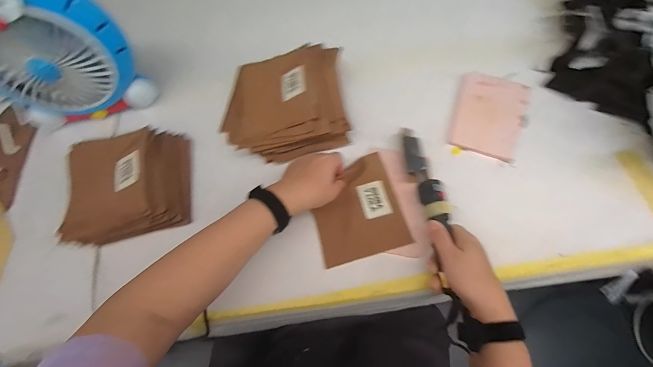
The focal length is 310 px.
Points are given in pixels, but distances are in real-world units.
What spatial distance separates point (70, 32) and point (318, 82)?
38.4 centimetres

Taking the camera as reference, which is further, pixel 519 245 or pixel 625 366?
pixel 625 366

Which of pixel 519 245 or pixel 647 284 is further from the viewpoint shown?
pixel 647 284

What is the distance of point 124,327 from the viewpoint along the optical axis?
0.950ft

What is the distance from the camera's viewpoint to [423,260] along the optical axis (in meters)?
0.457

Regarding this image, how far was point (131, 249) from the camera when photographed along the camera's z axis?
0.503 meters

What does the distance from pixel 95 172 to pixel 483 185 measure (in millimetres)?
633

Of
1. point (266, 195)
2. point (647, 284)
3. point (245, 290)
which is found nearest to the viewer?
point (266, 195)

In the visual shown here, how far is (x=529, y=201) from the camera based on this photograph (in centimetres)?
49.2

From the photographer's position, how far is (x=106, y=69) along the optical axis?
0.520 meters

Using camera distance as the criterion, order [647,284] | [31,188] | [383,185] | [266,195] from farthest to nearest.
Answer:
[647,284]
[31,188]
[383,185]
[266,195]

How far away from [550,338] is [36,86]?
168.6 cm

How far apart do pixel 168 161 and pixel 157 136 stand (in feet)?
0.174

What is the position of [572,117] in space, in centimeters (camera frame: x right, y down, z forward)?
(43.6, -11.6, 55.2)

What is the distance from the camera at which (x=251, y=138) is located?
1.713ft

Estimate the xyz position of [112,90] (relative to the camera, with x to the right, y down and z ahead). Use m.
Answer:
(-0.381, -0.166, 0.555)

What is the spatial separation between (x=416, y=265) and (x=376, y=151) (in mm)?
203

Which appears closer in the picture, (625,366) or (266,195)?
(266,195)

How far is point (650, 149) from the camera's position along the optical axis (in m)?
0.515

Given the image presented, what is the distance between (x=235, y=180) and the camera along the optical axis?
1.840 ft

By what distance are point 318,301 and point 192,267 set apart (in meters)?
0.194

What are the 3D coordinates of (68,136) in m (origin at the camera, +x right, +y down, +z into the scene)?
(-0.502, -0.092, 0.608)

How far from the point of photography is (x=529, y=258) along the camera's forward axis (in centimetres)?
46.0
